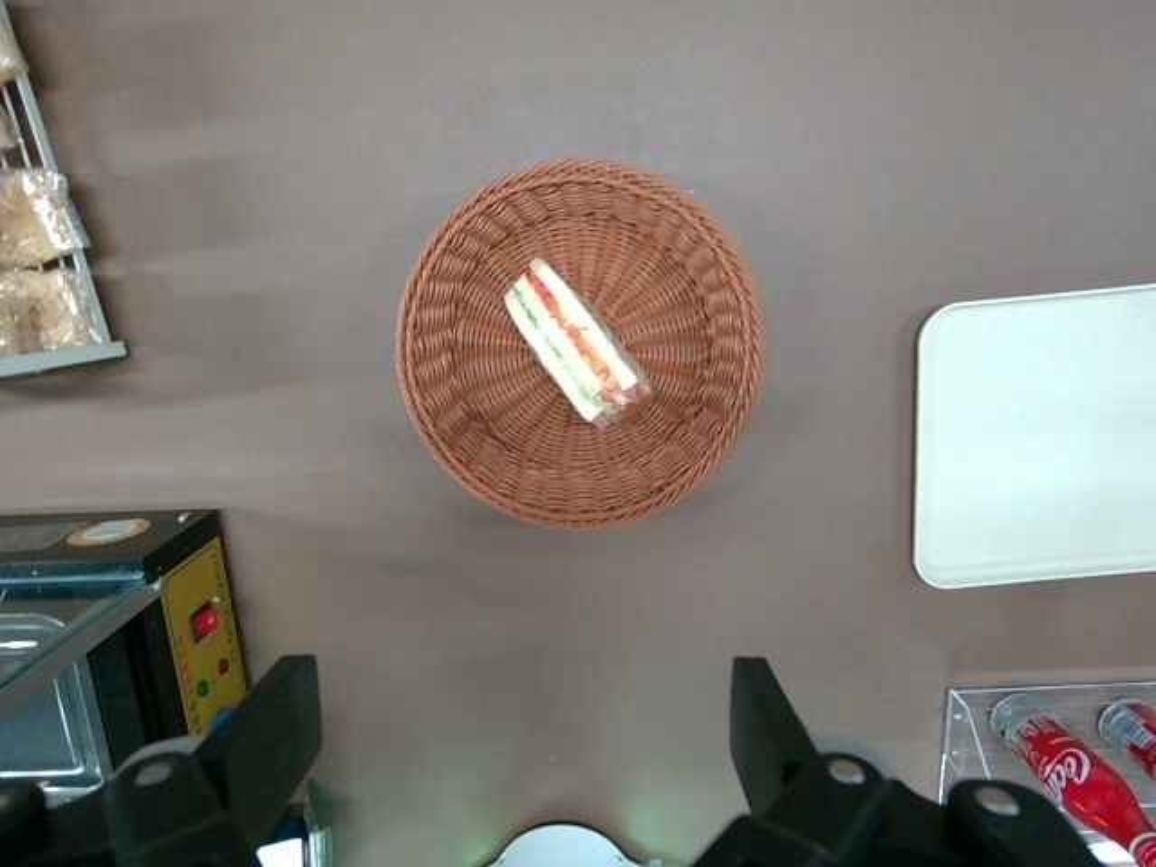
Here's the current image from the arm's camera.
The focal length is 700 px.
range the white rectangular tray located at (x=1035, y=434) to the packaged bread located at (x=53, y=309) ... 85.6 centimeters
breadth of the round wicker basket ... 28.9 centimeters
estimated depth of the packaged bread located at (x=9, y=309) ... 57.3 centimeters
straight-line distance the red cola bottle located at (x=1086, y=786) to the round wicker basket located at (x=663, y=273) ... 55.9 centimeters
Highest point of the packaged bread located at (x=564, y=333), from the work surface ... 13.1 centimeters
